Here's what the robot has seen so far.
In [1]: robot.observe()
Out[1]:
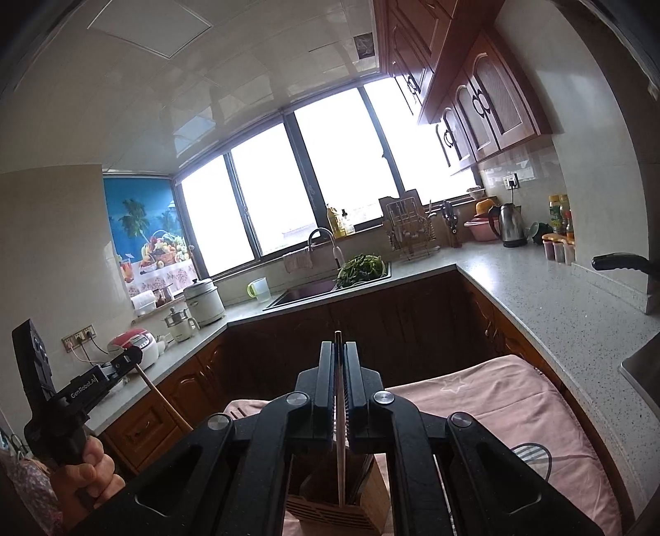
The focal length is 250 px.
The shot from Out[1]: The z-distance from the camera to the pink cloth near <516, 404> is 0.34 m.
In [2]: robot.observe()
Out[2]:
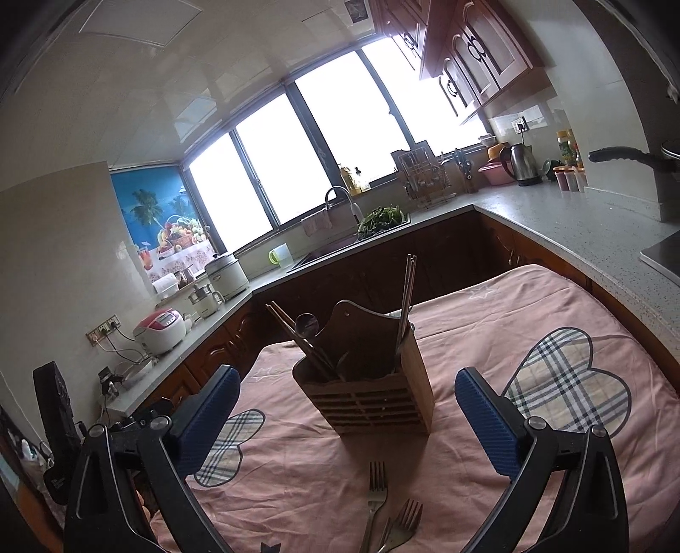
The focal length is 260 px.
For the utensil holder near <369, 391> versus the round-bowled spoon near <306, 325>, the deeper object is the round-bowled spoon.
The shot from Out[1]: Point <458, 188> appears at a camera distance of 1.69 m.
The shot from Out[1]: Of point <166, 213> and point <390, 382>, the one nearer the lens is point <390, 382>.
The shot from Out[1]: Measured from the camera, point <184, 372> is 1.11 m away.
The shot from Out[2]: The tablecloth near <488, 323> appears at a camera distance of 0.42 m.
